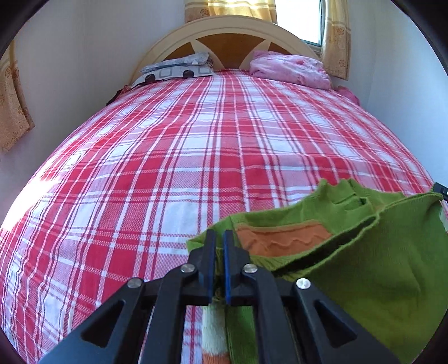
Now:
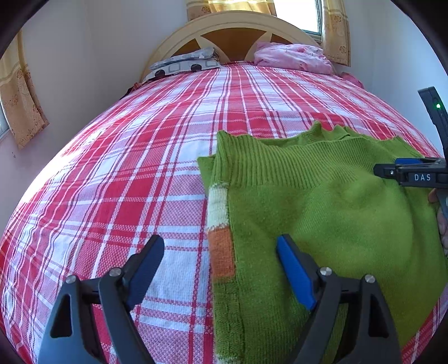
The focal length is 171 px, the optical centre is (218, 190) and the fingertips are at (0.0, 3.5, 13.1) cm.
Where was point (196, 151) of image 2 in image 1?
[182, 219]
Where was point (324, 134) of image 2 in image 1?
[329, 194]
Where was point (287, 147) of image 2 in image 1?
[287, 227]
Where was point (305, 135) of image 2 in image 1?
[310, 200]
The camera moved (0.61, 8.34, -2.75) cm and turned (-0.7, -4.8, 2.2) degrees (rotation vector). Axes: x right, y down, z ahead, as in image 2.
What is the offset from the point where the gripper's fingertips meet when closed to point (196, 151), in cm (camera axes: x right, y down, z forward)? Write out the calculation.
In image 1: (182, 219)
Lens distortion: small
With the camera's turn undone = (182, 219) rotated by (0.7, 4.8, -2.2) degrees = (198, 218)
Parallax in y = 218 - 151 = 67 px
Pixels from centre = 218 - 190 = 28 px
Depth = (focal length * move down - pixels from centre * move ahead) / parallax = (171 * 8.34 - 28 * (-2.75)) / 67 = (1426.14 - (-77)) / 67 = 1503.14 / 67 = 22.4 cm
Right of the camera: about -3.1 cm
Down from the camera: about -5.3 cm
Offset = (right, down, depth) - fingertips = (-3.1, -5.3, 22.4) - (0.0, 3.5, 13.1) = (-3.1, -8.8, 9.3) cm
If I closed now, would that point be between the fingertips? no
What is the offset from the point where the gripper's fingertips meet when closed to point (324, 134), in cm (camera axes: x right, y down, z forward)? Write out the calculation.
In image 1: (329, 194)
Lens distortion: too large to triangulate
Depth: about 21.0 cm
Right of the camera: about 15.8 cm
Down from the camera: about -8.4 cm
Offset = (right, down, depth) - fingertips = (15.8, -8.4, 21.0) - (0.0, 3.5, 13.1) = (15.8, -11.9, 7.9) cm
If I closed now, would that point be between the fingertips? no
